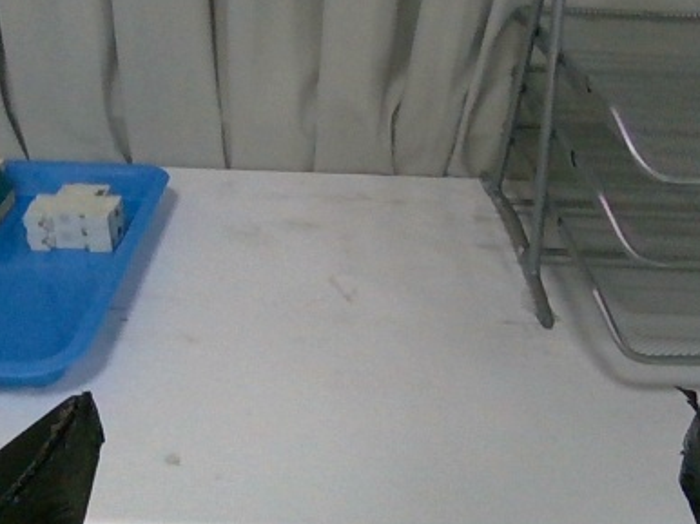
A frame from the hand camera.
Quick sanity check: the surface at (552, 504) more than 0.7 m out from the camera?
no
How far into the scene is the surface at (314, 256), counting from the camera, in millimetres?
I'd estimate 649 mm.
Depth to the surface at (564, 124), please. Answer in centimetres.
I'd say 66 cm.
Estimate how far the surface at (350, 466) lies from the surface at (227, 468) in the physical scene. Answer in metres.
About 0.07 m, straight-line.
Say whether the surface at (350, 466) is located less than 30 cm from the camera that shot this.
no
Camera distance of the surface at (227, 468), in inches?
About 17 in from the camera.
